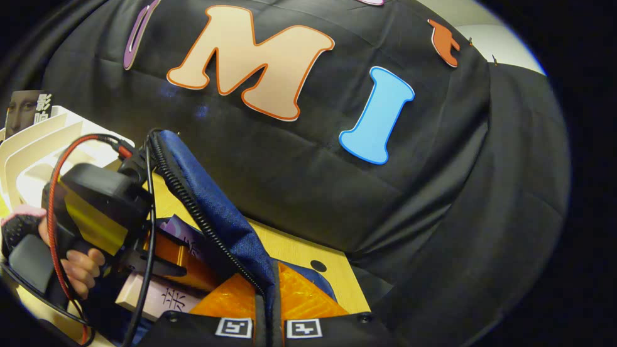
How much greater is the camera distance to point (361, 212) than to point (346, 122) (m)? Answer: 0.088 m.
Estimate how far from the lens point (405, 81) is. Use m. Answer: 0.483 m.
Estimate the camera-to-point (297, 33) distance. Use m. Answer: 0.392 m.
